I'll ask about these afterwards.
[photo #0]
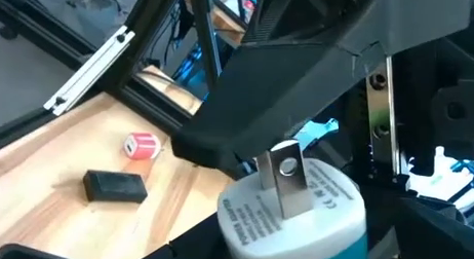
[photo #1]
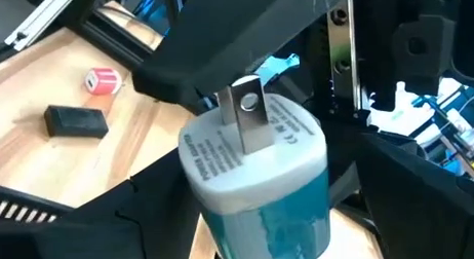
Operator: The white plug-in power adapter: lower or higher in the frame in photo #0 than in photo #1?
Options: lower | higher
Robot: lower
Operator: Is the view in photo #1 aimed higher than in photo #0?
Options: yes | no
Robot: no
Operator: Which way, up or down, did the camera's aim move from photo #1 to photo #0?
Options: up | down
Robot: up
